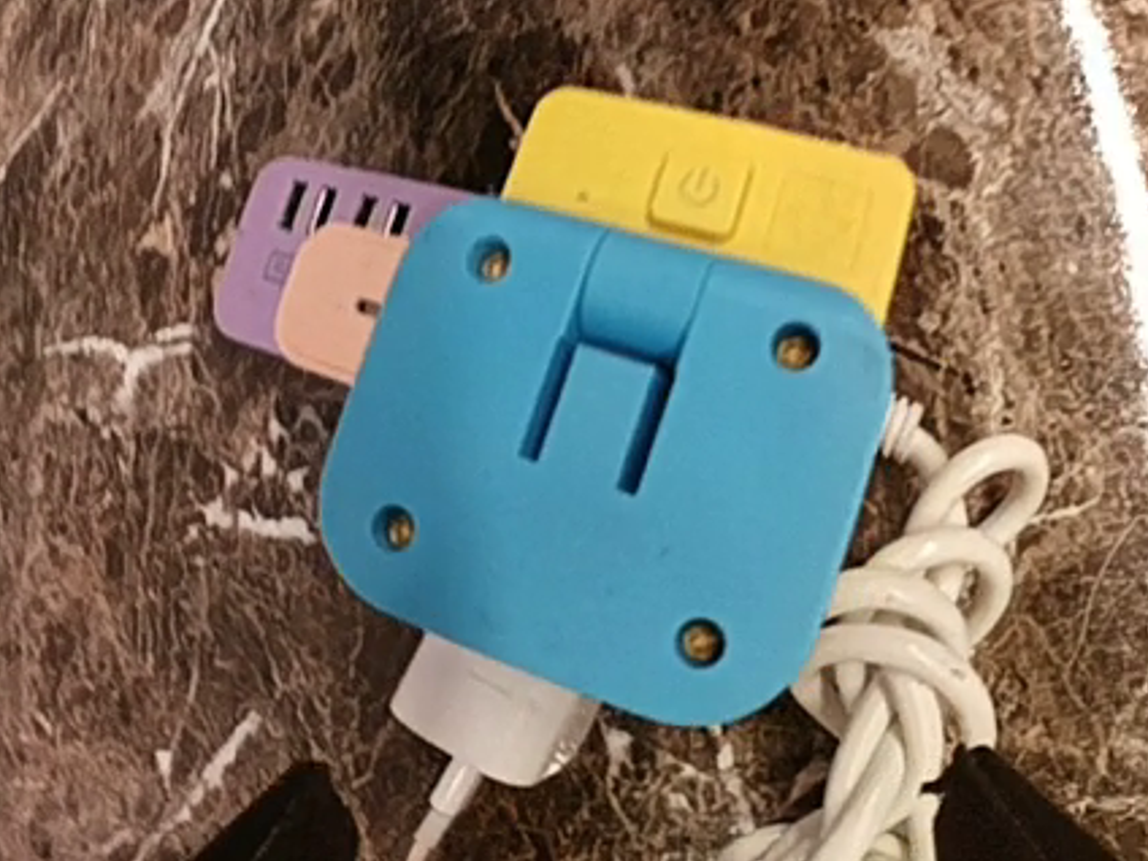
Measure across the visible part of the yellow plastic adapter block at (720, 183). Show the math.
Real size ≈ 5.8 cm
Endpoints: (529, 122), (902, 242)
Apparent size = √((902 − 529)² + (242 − 122)²) = 392 px
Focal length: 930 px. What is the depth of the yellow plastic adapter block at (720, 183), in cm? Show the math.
Depth = focal length × real size / apparent size = 930 × 5.8 / 392 = 13.8 cm
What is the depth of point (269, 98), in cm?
27.0
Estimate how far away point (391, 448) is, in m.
0.11
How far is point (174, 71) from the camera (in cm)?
28.5
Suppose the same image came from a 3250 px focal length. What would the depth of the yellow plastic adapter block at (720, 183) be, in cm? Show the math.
Depth = focal length × real size / apparent size = 3250 × 5.8 / 392 = 48.1 cm
